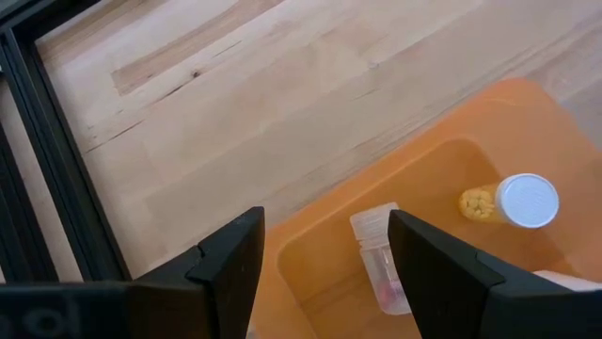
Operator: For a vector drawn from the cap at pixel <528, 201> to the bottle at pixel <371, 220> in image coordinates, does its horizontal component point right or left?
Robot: left
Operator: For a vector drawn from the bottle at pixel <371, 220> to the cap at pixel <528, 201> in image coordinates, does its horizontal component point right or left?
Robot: right
